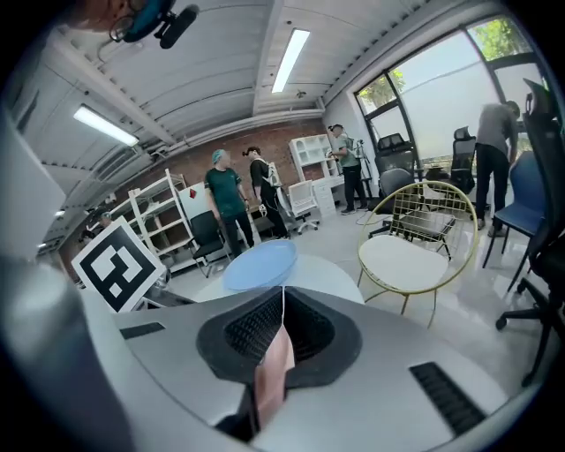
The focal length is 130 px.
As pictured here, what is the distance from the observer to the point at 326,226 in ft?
7.401

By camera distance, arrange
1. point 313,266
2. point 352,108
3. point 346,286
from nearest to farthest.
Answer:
point 346,286
point 313,266
point 352,108

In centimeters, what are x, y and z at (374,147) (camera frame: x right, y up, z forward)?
(189.1, 156.6, 229.0)

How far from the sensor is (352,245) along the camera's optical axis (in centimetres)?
145.6

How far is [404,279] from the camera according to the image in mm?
362

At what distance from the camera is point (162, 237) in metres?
2.334

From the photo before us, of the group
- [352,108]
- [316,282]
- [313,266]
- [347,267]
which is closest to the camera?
[316,282]

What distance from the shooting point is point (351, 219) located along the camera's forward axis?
215.5 centimetres

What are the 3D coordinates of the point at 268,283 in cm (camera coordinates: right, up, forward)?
(-3.6, -13.9, 28.6)

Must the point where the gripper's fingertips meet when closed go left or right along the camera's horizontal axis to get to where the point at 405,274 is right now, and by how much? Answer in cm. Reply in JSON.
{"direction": "right", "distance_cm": 45.4}

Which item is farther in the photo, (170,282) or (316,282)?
(170,282)

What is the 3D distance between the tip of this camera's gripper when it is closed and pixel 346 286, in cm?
18.9

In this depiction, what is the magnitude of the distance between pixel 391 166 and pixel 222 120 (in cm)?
326.2

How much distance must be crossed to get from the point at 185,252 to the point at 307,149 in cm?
359.0

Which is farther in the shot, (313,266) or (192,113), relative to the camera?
(192,113)

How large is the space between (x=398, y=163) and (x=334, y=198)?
2.109 m

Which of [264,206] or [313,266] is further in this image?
[264,206]

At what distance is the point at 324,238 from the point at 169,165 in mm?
3475

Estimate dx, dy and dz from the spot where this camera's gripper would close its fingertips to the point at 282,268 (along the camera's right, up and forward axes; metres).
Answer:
(0.000, -0.076, 0.252)

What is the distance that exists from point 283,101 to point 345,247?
10.562 ft

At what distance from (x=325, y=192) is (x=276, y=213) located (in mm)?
1180

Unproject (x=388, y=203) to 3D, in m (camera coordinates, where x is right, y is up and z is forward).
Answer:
(0.970, 0.176, 1.059)

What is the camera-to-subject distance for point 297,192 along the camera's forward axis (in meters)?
2.102

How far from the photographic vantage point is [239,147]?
2654 millimetres

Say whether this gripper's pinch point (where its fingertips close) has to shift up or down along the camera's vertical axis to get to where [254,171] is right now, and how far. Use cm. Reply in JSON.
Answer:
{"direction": "up", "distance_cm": 77.3}

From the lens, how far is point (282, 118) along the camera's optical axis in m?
2.573

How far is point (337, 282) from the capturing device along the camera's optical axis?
0.810ft
